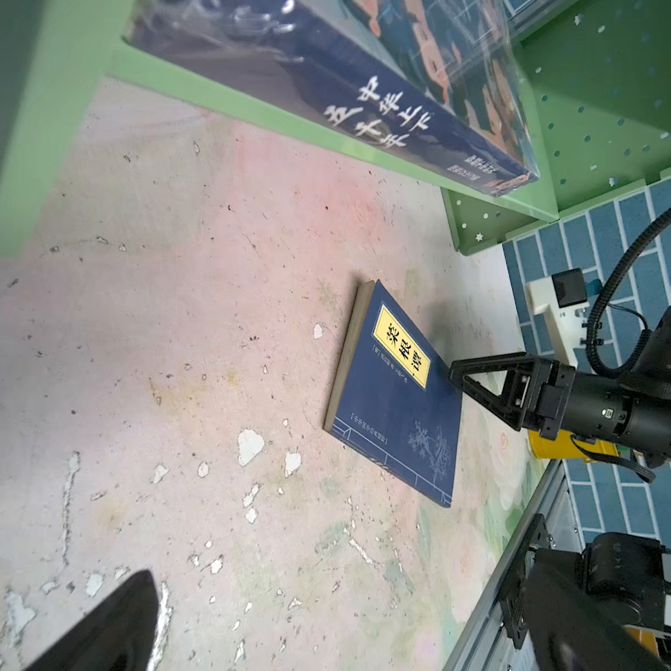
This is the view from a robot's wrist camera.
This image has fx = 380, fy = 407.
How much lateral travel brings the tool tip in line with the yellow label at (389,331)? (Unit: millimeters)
Close to 48 millimeters to the right.
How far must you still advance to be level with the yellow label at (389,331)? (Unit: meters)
0.254 meters more.
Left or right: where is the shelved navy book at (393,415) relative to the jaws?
Should be right.
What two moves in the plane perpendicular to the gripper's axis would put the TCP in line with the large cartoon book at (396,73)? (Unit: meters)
Shift 0.017 meters to the right and 0.109 meters up.
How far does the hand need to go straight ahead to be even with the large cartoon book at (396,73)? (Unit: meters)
About 0.064 meters.
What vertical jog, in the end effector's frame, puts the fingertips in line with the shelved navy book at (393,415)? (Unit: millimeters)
In gripper coordinates, the vertical correction needed to align with the shelved navy book at (393,415) is 97 millimeters down.
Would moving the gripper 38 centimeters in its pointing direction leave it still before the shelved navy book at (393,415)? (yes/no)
No.
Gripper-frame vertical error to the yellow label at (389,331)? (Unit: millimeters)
The up/down offset of the yellow label at (389,331) from the tool axis, in gripper coordinates, is 38 millimeters down.
